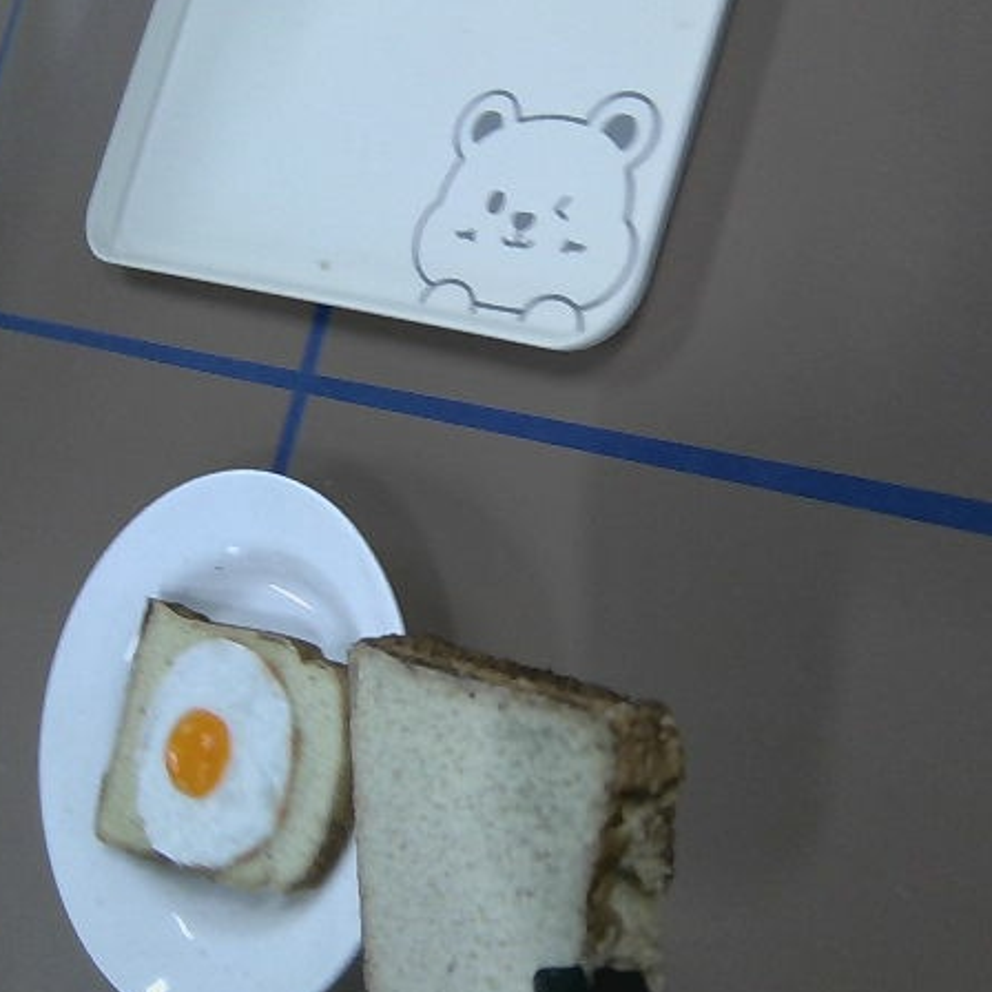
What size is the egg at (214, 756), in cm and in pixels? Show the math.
Physical span ≈ 9.1 cm
Edge pixels: (196, 864), (233, 644)
Apparent span = √((233 − 196)² + (864 − 644)²) = 223 px
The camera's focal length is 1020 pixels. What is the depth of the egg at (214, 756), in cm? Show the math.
Distance from the camera = focal length × physical span ÷ apparent span = 1020 × 9.1 ÷ 223 = 41.6 cm
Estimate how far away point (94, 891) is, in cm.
45.2
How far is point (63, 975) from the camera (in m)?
0.503
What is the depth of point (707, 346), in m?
0.381
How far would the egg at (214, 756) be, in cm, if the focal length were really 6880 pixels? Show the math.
Distance from the camera = focal length × physical span ÷ apparent span = 6880 × 9.1 ÷ 223 = 280.8 cm
